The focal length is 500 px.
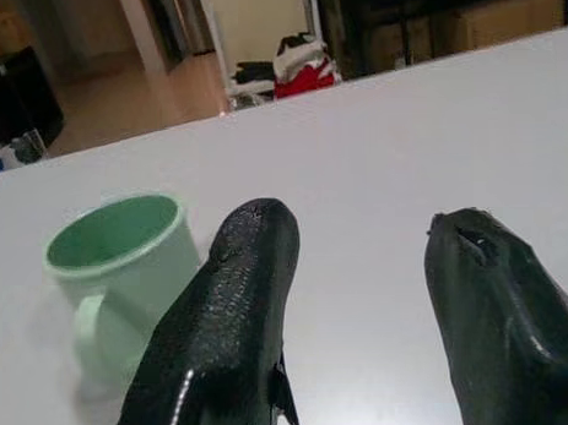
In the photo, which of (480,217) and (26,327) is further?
(26,327)

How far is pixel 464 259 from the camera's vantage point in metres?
0.079

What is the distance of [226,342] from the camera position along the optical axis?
0.061 metres

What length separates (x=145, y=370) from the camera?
6.3 cm

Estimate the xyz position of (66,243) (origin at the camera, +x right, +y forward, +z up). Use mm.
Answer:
(-132, 319, -19)

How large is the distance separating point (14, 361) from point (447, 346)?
34.3 cm

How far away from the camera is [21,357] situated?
353 millimetres

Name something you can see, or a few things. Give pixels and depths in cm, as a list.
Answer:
- pale green mug (126,273): 27.3 cm

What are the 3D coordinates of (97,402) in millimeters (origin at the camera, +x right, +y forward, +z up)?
(-106, 301, -109)

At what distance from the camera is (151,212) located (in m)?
0.327

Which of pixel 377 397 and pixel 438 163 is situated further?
pixel 438 163

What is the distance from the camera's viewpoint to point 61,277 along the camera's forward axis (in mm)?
274

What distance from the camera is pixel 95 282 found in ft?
0.876

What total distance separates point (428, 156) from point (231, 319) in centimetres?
42.1

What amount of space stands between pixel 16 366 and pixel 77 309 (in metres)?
0.113

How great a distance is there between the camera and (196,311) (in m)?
0.066

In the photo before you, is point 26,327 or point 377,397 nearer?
point 377,397

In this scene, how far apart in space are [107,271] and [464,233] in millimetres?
225
